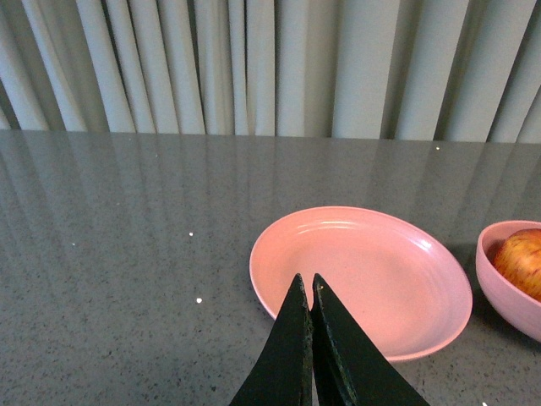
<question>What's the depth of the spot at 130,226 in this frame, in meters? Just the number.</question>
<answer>0.399</answer>
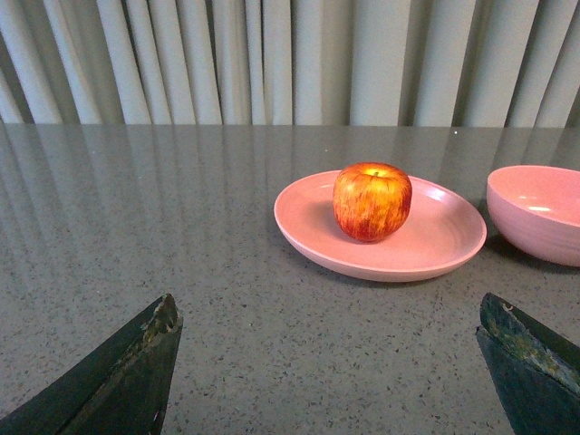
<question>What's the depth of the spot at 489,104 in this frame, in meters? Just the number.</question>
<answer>0.695</answer>
